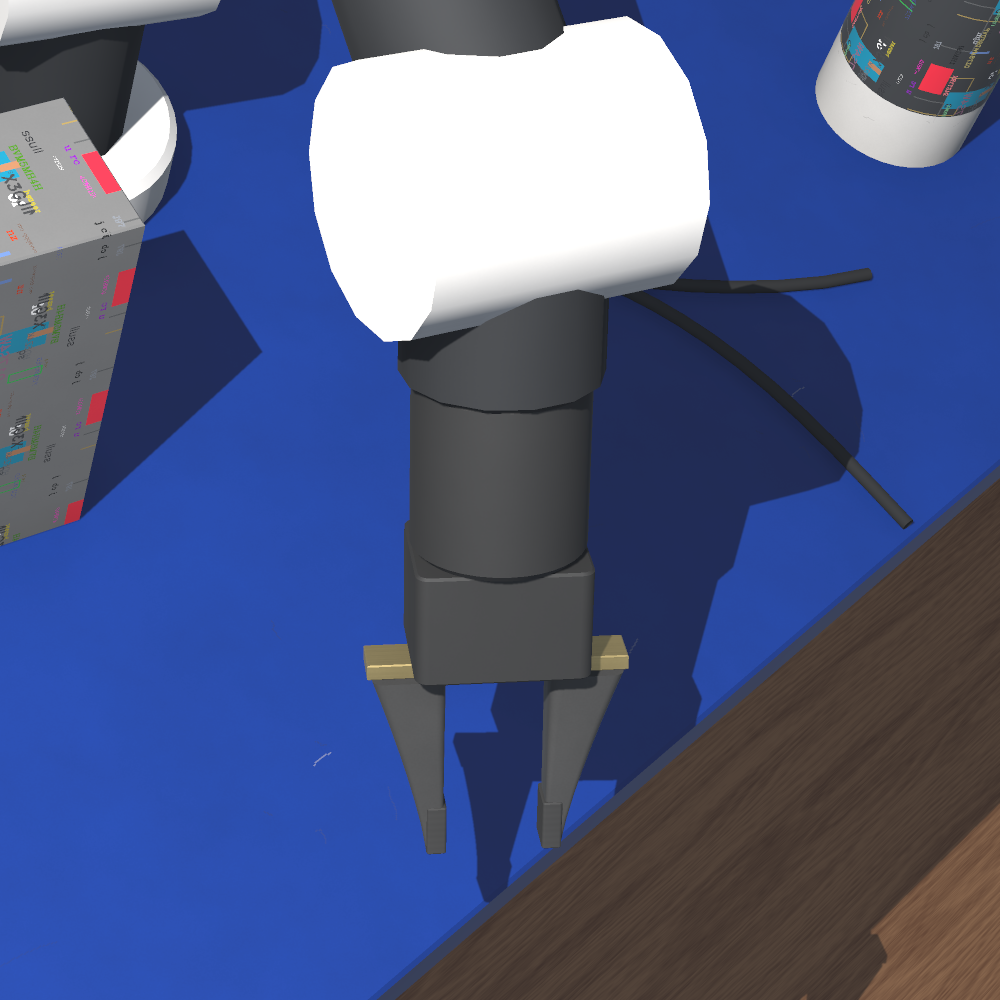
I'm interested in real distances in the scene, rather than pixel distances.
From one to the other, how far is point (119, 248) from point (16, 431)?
10.8cm

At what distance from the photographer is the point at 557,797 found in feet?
3.346

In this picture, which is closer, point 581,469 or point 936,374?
point 581,469

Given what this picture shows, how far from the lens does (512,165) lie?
0.869 meters

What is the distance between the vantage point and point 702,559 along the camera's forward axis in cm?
128.2

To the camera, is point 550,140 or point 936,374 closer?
point 550,140

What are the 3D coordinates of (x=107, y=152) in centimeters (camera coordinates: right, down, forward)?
(-18.5, -16.4, 129.1)

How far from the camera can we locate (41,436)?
1.134m

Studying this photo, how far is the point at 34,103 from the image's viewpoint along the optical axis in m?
1.245

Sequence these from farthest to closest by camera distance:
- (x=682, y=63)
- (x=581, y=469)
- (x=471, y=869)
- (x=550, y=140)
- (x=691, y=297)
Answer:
(x=682, y=63) > (x=691, y=297) > (x=471, y=869) > (x=581, y=469) > (x=550, y=140)

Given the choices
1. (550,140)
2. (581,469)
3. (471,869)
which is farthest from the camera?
(471,869)

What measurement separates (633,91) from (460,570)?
0.178 meters

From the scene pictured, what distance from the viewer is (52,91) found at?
123.7cm

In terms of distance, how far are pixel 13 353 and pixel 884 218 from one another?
553mm

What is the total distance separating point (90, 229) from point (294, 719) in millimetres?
247

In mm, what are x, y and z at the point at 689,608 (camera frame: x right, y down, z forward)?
(88, 50, 1263)

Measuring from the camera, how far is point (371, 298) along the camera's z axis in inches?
35.99

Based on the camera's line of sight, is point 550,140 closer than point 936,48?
Yes

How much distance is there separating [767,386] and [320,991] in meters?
0.410

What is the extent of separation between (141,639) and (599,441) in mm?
256

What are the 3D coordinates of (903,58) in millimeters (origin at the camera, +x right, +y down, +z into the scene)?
(210, -230, 1421)

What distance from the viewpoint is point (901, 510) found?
52.07 inches

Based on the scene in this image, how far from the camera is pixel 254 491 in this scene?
1240mm
